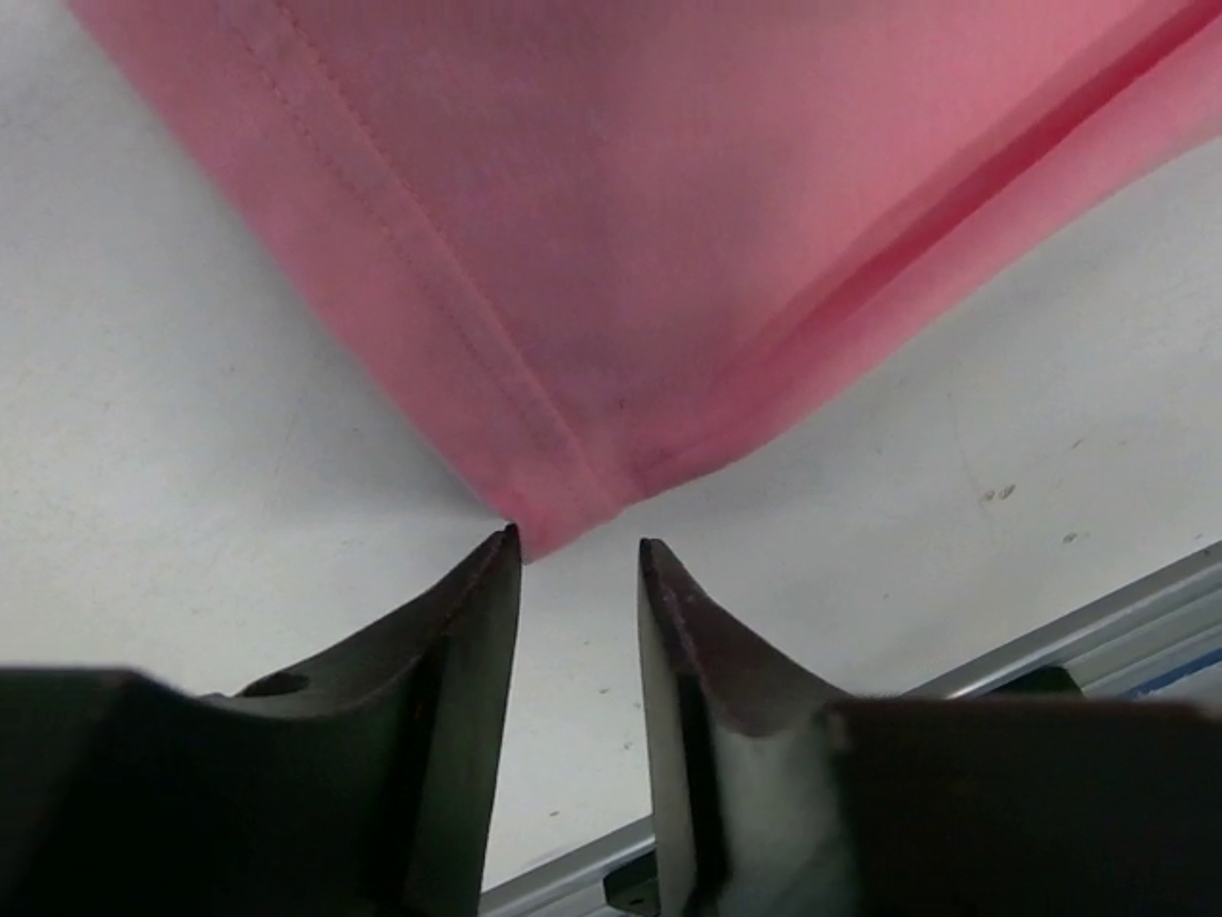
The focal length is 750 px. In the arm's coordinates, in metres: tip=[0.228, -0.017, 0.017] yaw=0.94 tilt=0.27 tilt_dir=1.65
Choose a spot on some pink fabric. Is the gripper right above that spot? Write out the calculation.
Pink fabric: pixel (608, 234)
Going straight down, the gripper lands at: (568, 506)
Offset right in the image ≈ 0.008 m
Offset up in the image ≈ 0.060 m
Image right, in the arm's axes = (cos(yaw), sin(yaw)) = (cos(0.94), sin(0.94)) = (0.590, 0.808)
Image up, in the arm's axes = (-sin(yaw), cos(yaw)) = (-0.808, 0.590)
Move = offset right × image right + offset up × image up = 0.008 × (0.590, 0.808) + 0.060 × (-0.808, 0.590) = (-0.044, 0.042) m
Target = tip + move = (0.228, -0.017) + (-0.044, 0.042) = (0.184, 0.025) m
Length of the move = √((-0.044)² + 0.042²) = 0.061 m
Lined up (within 0.02 m)? 0.061 ≥ 0.02, so no
